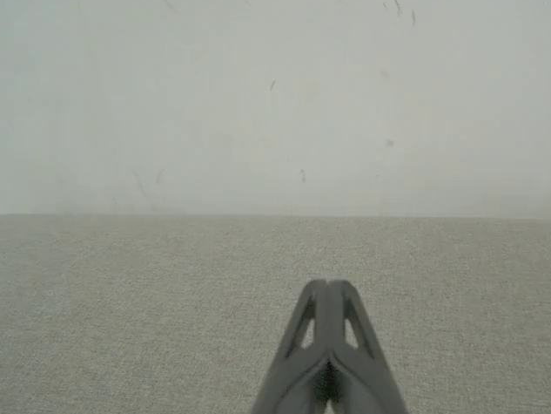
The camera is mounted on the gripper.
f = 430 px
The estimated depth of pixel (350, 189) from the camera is 24.5 inches.
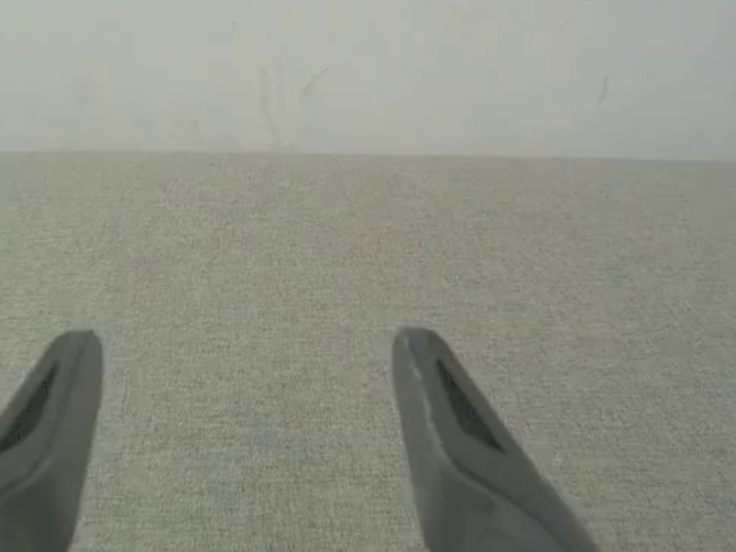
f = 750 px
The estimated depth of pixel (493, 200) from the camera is 15.7 inches.
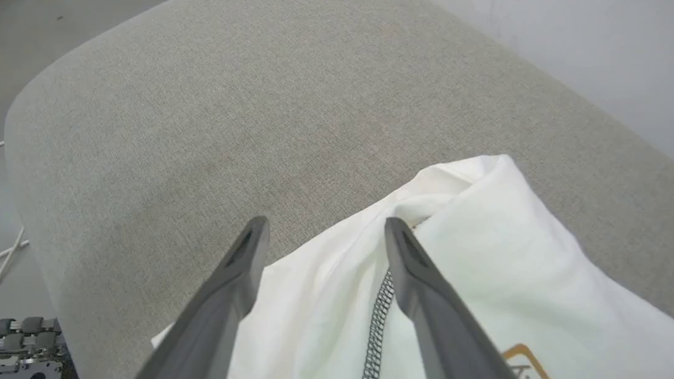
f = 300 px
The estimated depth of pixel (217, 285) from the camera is 3.0 inches.
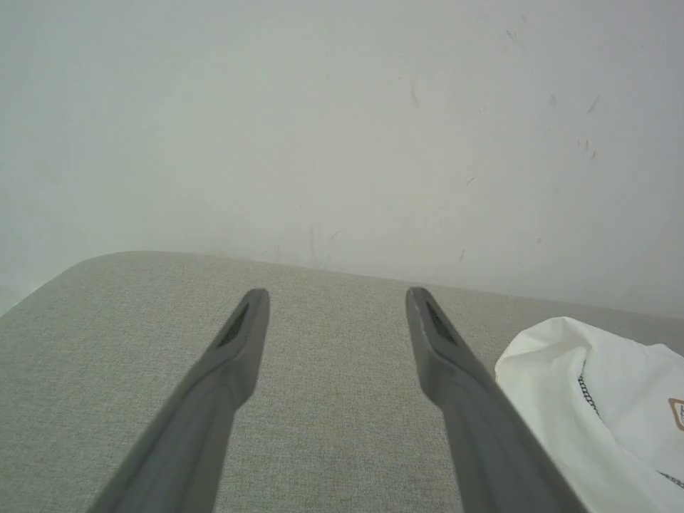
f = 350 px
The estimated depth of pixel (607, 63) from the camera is 18.4 inches.
